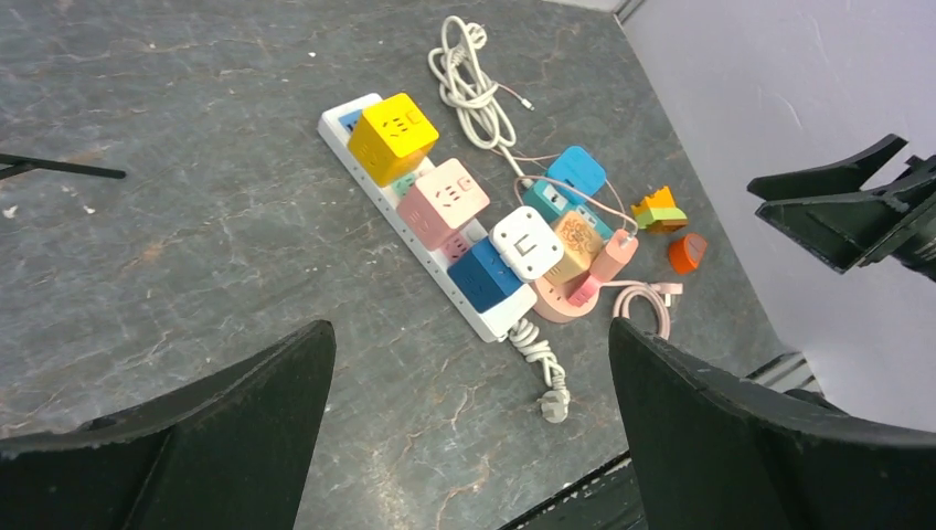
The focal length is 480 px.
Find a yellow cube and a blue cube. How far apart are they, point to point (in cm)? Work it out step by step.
Yellow cube: pixel (394, 135), depth ≈ 45.3 cm
Blue cube: pixel (486, 281), depth ≈ 45.6 cm
Offset in the image plane ≈ 16.3 cm
Depth offset = 45.6 − 45.3 = 0.3 cm
Total distance = √(offset in the image plane² + depth offset²) = √(16.3² + 0.3²) = 16.3 cm
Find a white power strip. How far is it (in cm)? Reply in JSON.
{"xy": [492, 322], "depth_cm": 50.0}
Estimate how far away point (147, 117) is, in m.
0.437
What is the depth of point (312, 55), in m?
0.550
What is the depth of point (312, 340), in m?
0.126
